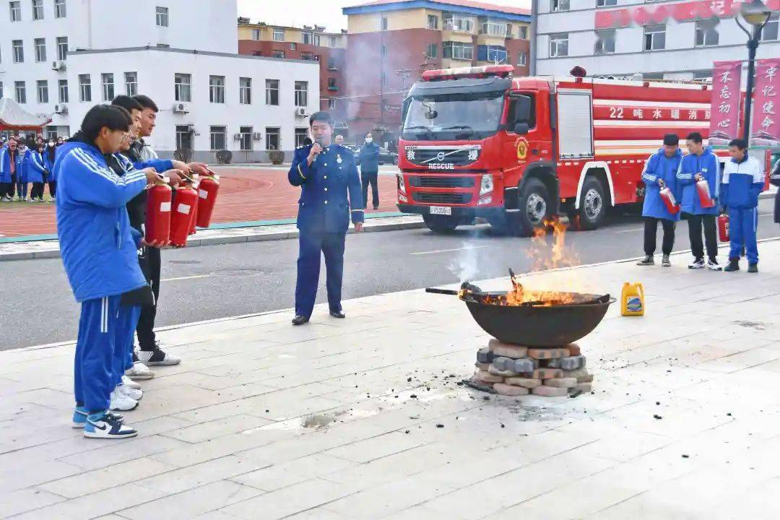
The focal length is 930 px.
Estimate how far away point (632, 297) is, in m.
9.254
